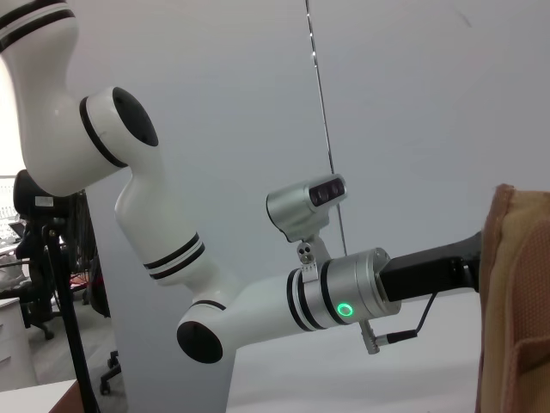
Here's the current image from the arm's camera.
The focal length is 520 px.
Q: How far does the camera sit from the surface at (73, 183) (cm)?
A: 48.9 cm
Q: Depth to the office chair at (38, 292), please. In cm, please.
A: 403.1 cm
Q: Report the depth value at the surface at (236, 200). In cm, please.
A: 83.0 cm
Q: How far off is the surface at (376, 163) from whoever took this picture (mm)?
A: 824 mm
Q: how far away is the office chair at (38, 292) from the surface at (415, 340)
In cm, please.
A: 394.6 cm
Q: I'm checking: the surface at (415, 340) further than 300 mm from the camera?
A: yes
